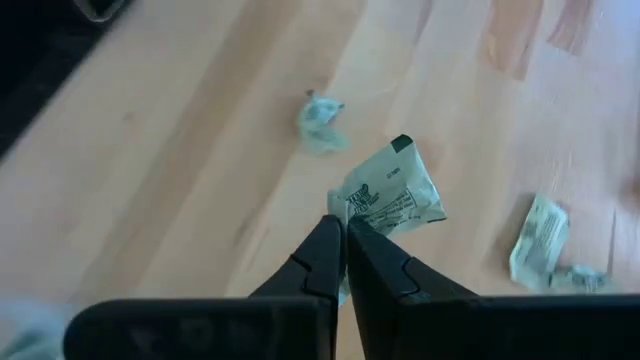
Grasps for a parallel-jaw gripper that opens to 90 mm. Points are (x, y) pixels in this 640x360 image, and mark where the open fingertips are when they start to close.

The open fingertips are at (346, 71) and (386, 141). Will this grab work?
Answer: No

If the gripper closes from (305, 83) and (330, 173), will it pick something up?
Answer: Yes

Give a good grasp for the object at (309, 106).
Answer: [[300, 72], [346, 185]]

